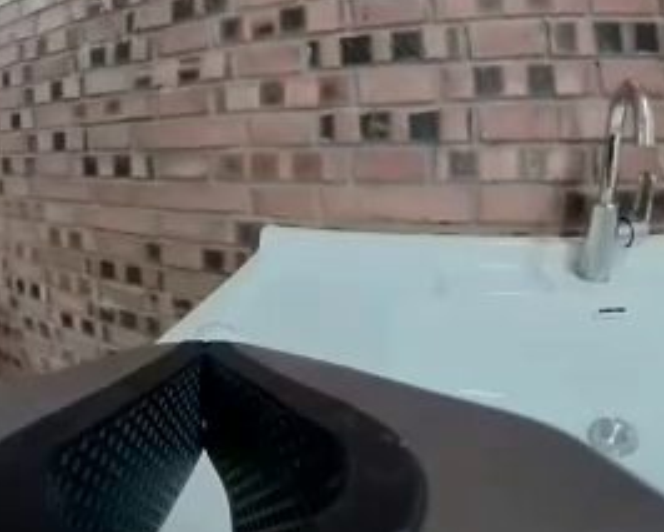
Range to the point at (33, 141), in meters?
0.684 metres

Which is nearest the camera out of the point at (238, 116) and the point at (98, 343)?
the point at (238, 116)

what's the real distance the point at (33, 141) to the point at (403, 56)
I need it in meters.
0.853 metres

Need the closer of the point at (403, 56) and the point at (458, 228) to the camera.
the point at (403, 56)

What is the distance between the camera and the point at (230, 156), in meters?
0.620 metres

